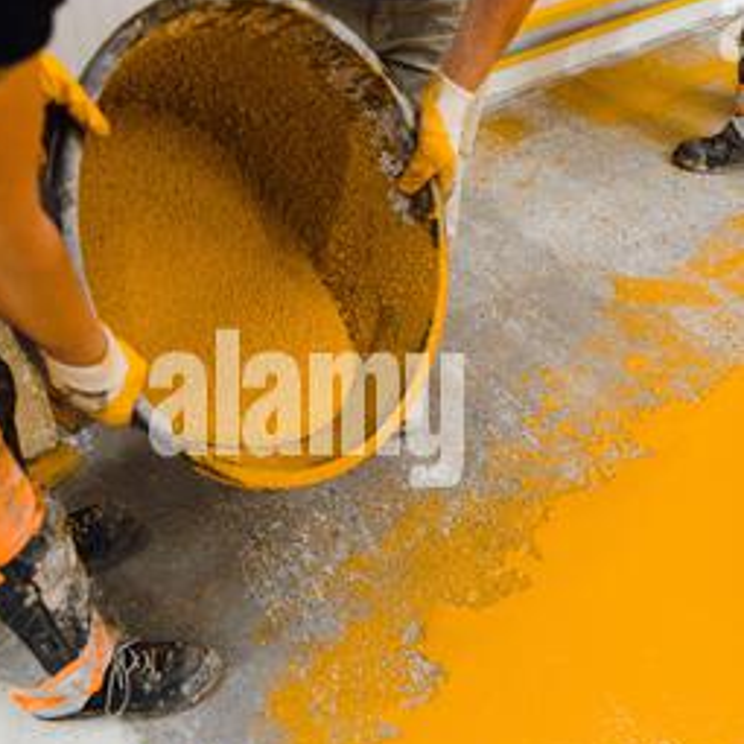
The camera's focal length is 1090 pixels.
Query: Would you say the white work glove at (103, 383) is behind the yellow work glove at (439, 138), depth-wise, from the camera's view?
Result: no
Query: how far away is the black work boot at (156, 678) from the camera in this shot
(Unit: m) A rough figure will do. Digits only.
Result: 1.4
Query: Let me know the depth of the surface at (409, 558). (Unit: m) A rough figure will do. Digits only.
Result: 1.6
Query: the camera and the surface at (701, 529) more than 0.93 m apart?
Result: yes
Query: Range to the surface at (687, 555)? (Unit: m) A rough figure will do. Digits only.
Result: 1.6
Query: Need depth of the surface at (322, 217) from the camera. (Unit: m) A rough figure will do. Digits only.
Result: 1.5
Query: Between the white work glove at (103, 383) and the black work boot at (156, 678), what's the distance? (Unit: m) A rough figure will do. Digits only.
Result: 0.5
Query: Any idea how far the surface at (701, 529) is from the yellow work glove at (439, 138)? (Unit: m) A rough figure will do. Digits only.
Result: 0.7
